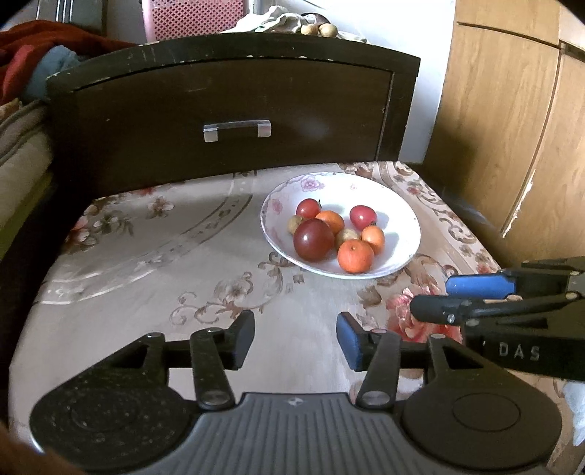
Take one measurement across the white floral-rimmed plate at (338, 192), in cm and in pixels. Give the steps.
Real size ≈ 16.8 cm
Edge pixels: (262, 207), (419, 244)
Apparent size = √((419 - 262)² + (244 - 207)²) = 161 px
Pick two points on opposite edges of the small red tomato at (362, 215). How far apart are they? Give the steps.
Real size ≈ 2.8 cm
Edge pixels: (351, 221), (374, 211)
Apparent size = √((374 - 351)² + (221 - 211)²) = 25 px
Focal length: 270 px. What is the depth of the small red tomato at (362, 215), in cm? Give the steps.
Distance from the camera = focal length × real size / apparent size = 270 × 2.8 / 25 = 30.2 cm
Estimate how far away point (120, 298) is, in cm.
22.3
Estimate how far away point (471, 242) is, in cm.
30.4
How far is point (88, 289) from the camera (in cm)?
22.1
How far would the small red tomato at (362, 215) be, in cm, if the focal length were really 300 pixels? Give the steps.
Distance from the camera = focal length × real size / apparent size = 300 × 2.8 / 25 = 33.6 cm
